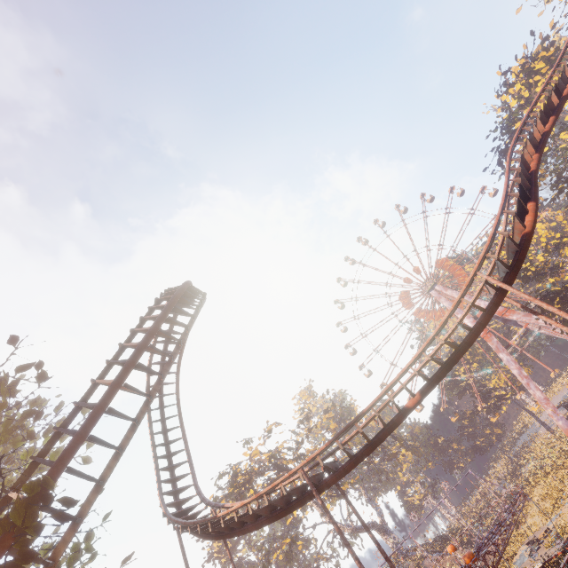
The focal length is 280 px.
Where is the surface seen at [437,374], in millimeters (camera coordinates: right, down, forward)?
(6299, 3721, 11617)

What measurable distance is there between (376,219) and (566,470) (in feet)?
171

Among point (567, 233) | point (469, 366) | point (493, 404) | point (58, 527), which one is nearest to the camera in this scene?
point (58, 527)

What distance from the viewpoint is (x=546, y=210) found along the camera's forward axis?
4625 cm

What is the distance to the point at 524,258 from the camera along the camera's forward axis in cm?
1066

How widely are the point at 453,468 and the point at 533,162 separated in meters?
76.0

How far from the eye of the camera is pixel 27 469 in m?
8.61

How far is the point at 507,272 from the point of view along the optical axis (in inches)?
426

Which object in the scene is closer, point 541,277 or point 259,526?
point 259,526

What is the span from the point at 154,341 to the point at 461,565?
20431 millimetres

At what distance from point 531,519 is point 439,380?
113 feet

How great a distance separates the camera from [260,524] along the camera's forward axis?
12188 mm

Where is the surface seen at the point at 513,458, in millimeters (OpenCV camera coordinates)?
(46601, 35424, 57688)

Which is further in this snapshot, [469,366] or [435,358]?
[469,366]

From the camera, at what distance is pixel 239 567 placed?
49.0 m

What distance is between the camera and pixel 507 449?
64.6 meters

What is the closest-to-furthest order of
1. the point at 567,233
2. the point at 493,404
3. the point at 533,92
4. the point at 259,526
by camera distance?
the point at 259,526 → the point at 567,233 → the point at 533,92 → the point at 493,404

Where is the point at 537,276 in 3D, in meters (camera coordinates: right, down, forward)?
(31.09, -0.93, 34.84)

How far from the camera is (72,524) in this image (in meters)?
8.05

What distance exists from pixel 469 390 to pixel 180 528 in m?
55.3

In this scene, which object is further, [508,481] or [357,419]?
[508,481]

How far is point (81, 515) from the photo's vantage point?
8211 mm

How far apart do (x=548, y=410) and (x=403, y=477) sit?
42.6 metres
